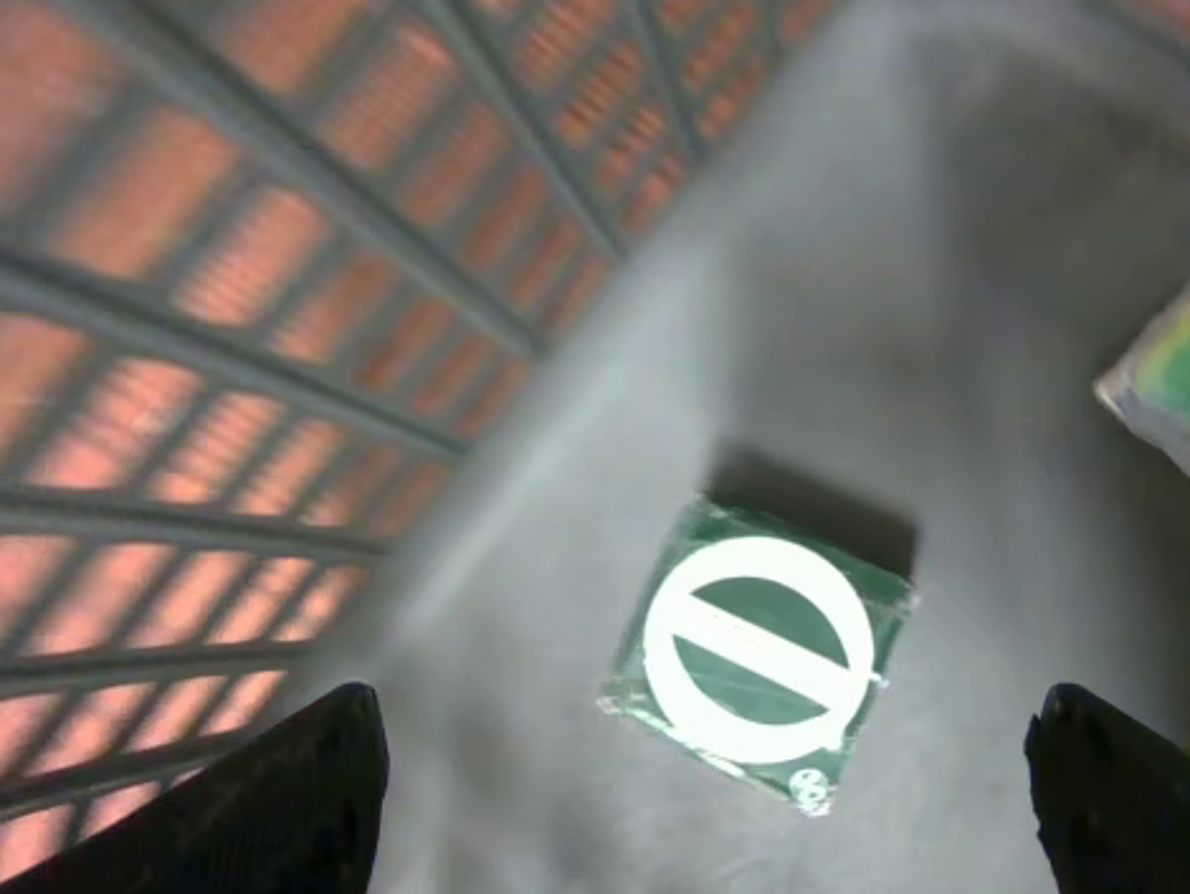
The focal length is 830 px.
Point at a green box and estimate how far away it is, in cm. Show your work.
Position in the image: (770, 619)
Endpoints: (646, 597), (871, 703)
Span in pixels = √((871 - 646)² + (703 - 597)²) = 249 px
Real span ≈ 6.2 cm
Depth = focal length · real span / span in pixels = 830 · 6.2 / 249 = 20.7 cm
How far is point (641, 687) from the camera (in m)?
0.21
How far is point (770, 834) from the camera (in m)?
0.22
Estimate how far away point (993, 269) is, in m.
0.24
